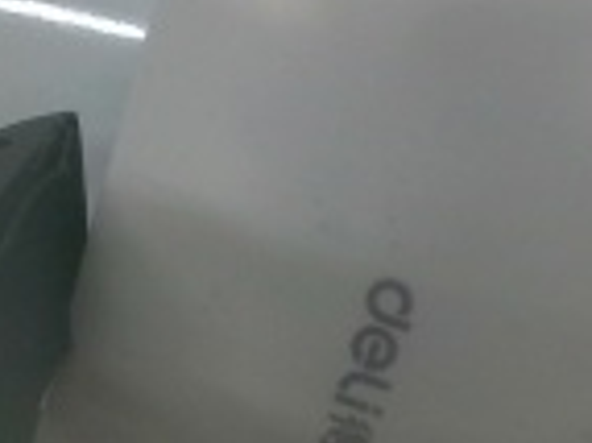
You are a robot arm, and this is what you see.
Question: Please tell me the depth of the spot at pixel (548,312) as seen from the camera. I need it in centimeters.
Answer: approx. 8.7 centimeters

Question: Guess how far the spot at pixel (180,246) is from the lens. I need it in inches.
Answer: approx. 3.4 inches

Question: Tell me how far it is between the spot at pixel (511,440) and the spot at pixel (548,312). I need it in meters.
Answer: approx. 0.013 meters

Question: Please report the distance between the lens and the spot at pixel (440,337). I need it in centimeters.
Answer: approx. 8.9 centimeters

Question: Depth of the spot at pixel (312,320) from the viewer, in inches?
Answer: approx. 3.6 inches

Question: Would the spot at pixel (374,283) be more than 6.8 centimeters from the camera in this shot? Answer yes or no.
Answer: yes

